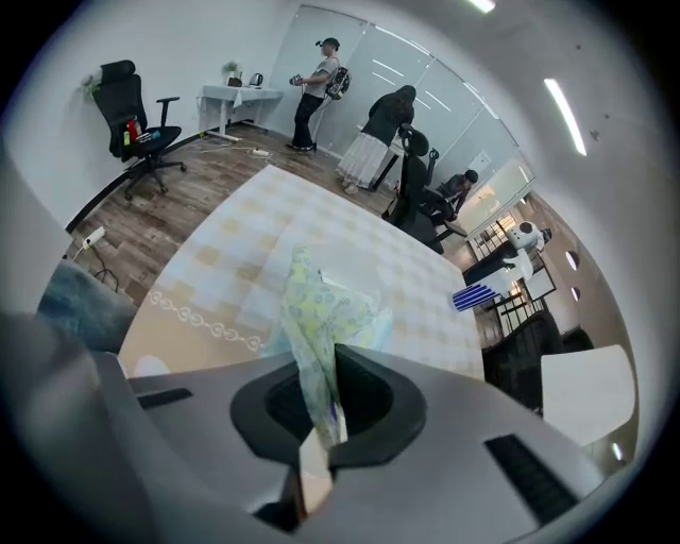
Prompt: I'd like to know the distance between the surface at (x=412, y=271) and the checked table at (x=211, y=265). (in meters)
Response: Close to 0.454 m.

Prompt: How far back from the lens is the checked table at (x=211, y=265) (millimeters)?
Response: I'd estimate 211 mm.

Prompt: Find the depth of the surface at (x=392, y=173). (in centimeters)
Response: I'd say 268.9 cm.

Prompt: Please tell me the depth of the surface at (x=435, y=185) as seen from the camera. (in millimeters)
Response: It's about 2658 mm away.

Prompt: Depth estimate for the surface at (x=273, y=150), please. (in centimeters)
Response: Roughly 194.9 cm from the viewpoint.

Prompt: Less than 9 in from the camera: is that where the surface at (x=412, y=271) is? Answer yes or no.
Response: No

